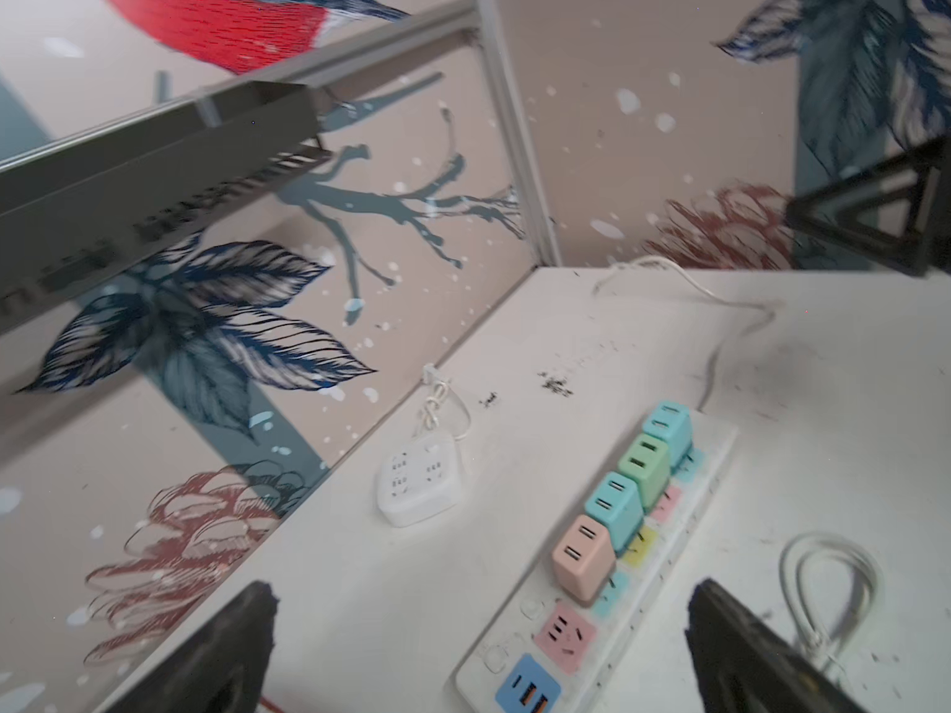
When the white square socket block @ (420, 482) and the long white power strip are compared, the object farther from the robot's fingertips is the white square socket block.
The white square socket block @ (420, 482), compared to the blue plug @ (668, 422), appears on the left side in the image.
The long white power strip is the target; the vertical direction the blue plug needs to travel in the image is down.
